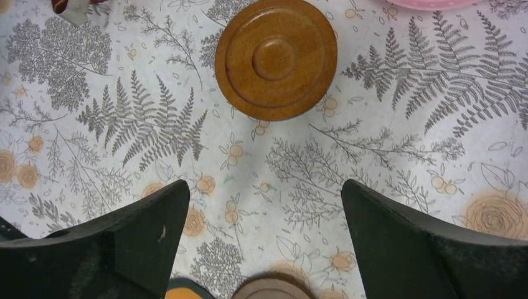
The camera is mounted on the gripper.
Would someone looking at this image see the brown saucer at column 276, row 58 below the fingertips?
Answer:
no
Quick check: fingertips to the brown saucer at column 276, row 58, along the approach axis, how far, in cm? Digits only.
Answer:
13.5
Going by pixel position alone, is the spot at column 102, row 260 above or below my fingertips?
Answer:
below
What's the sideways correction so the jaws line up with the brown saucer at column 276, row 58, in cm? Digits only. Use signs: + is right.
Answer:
0.9
